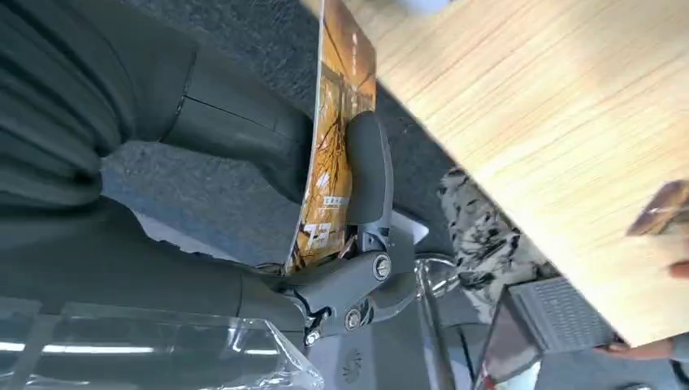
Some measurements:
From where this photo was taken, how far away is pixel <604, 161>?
About 21.3 cm.

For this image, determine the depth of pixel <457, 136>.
About 19.8 cm.

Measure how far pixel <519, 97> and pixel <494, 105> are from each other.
About 1.3 cm.

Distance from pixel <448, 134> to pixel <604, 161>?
About 10.4 cm.

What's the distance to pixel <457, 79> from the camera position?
About 17.6 cm.

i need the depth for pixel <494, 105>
About 18.6 cm.

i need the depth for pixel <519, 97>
About 18.4 cm.

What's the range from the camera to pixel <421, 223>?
About 120.7 cm.

